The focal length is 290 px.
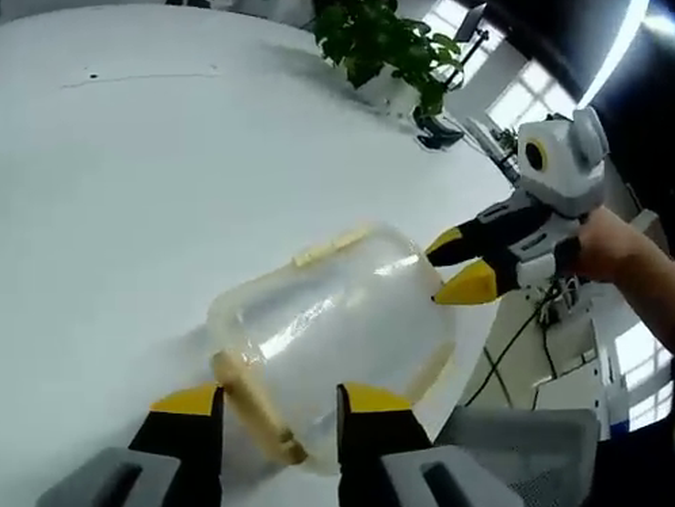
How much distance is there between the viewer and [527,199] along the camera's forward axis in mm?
219

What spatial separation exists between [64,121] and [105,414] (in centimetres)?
29.3

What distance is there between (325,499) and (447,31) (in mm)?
5425

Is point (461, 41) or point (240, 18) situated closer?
point (240, 18)

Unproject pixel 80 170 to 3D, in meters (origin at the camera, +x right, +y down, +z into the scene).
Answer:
(-0.221, -0.075, 0.168)

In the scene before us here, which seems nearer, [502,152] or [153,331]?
[153,331]

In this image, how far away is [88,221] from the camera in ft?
0.51

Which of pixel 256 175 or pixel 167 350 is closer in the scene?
pixel 167 350

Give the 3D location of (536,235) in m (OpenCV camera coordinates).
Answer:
(0.155, -0.014, 0.183)

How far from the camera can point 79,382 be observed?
0.10 metres

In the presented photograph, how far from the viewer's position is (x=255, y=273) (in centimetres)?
22.2

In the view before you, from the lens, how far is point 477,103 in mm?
4252

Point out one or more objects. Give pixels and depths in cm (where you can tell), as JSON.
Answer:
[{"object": "clear plastic food container", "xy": [335, 332]}, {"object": "yellow latch", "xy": [258, 411], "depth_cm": 10.4}, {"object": "white worktop", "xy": [30, 197]}]

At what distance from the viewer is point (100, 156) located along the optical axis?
187mm

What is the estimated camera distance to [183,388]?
0.477 ft

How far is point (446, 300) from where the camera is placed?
198 millimetres

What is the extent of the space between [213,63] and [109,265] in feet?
1.39

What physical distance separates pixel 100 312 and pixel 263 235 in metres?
0.15
